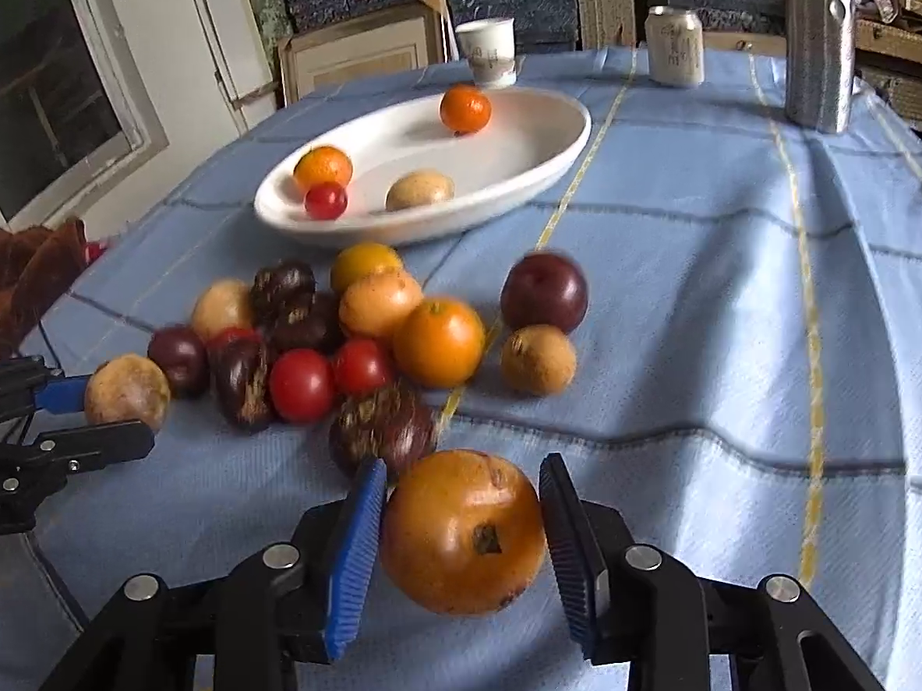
whats closer to the camera the dark brown wrinkled fruit located at [390, 424] or the white plate Answer: the dark brown wrinkled fruit
Before I do anything, I need to know how wide the tan round fruit located at [537, 357] is. Answer: about 2.9 centimetres
Report the depth value at the red tomato located at [303, 386]. Answer: about 19.4 centimetres
